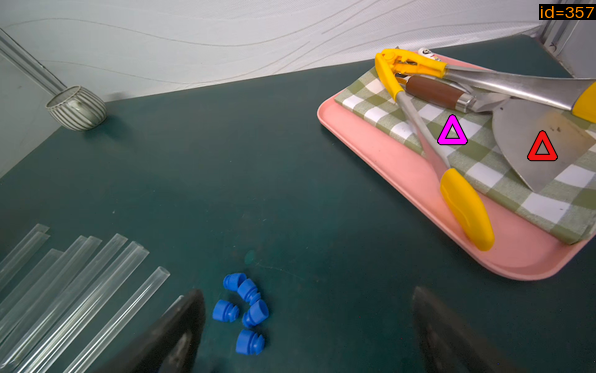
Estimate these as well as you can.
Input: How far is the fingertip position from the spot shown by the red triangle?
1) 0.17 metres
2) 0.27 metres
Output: 2) 0.27 metres
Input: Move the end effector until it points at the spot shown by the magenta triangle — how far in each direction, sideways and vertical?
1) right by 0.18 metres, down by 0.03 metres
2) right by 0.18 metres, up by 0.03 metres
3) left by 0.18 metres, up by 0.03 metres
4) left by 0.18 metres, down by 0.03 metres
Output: 2) right by 0.18 metres, up by 0.03 metres
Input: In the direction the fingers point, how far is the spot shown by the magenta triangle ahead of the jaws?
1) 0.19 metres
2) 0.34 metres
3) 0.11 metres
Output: 1) 0.19 metres
